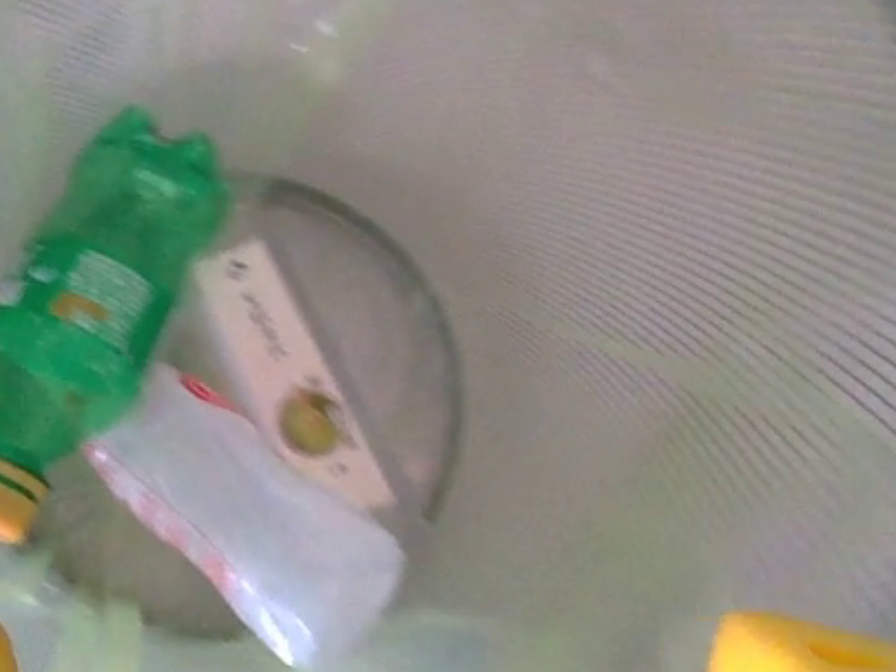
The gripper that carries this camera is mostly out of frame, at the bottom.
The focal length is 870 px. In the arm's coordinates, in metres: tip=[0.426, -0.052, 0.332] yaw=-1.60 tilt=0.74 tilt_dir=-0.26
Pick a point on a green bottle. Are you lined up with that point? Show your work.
Green bottle: at (91, 306)
Where the gripper would land, going straight down: (229, 604)
Gap right in the picture ≈ -0.050 m
Gap up in the picture ≈ 0.096 m
Picture right, in the arm's axes = (cos(yaw), sin(yaw)) = (cos(-1.60), sin(-1.60)) = (-0.029, -1.000)
Picture up, in the arm's axes = (-sin(yaw), cos(yaw)) = (1.000, -0.029)
Move = gap right × picture right + gap up × picture up = -0.050 × (-0.029, -1.000) + 0.096 × (1.000, -0.029) = (0.097, 0.047) m
Goal = tip + move = (0.426, -0.052) + (0.097, 0.047) = (0.523, -0.005) m
Length of the move = √(0.097² + 0.047²) = 0.108 m
Lined up (within 0.02 m)? 0.108 ≥ 0.02, so no
